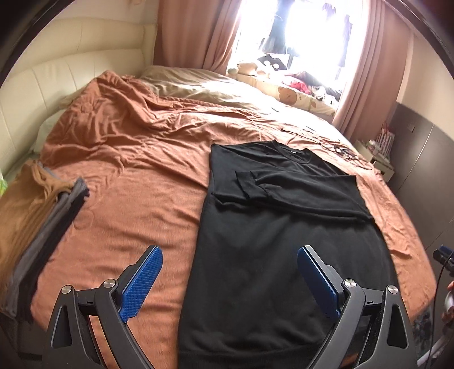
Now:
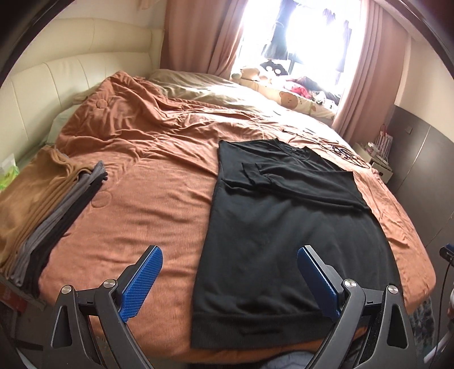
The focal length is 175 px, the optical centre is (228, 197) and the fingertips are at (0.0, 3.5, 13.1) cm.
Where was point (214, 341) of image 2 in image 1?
out of view
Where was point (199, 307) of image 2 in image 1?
[185, 346]
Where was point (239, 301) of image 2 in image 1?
[227, 338]
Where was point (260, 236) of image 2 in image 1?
[252, 263]
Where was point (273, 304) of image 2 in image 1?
[263, 340]
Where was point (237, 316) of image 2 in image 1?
[225, 354]
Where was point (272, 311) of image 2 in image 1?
[262, 348]
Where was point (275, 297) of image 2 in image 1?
[266, 333]
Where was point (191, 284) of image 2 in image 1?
[177, 319]
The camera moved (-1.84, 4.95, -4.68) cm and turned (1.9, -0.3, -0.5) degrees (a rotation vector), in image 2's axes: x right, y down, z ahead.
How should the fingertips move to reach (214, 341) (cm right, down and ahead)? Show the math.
Same point in image 1: out of view, so can't triangulate
Estimated depth ≈ 17.1 cm
Right of the camera ≈ -1.9 cm
Down from the camera ≈ 18.9 cm
From the fingertips = (right, down, depth) − fingertips = (-1.9, 18.9, 17.1) − (0.0, 3.5, 13.1) = (-1.9, 15.4, 4.0) cm
Between the fingers? no
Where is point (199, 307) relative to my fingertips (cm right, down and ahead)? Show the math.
Same point in image 1: (185, 346)
Lens distortion: too large to triangulate
Estimated depth ≈ 20.3 cm
Right of the camera ≈ -3.9 cm
Down from the camera ≈ 15.1 cm
From the fingertips = (right, down, depth) − fingertips = (-3.9, 15.1, 20.3) − (0.0, 3.5, 13.1) = (-3.9, 11.6, 7.2) cm
Between the fingers? no
